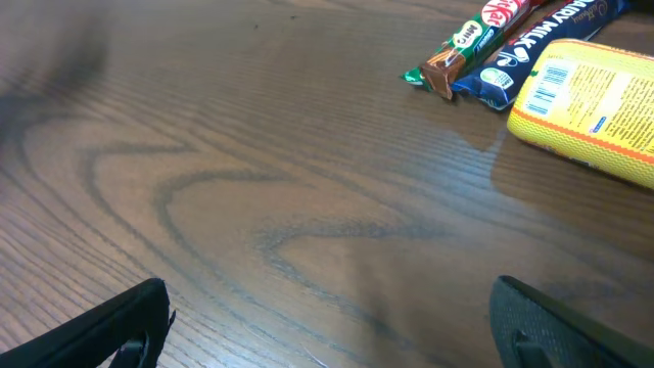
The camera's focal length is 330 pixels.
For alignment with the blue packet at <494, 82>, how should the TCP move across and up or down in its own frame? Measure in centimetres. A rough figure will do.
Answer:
10 centimetres to the right / 4 centimetres up
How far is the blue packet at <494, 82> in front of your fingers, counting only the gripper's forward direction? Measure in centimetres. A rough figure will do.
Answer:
~14 centimetres
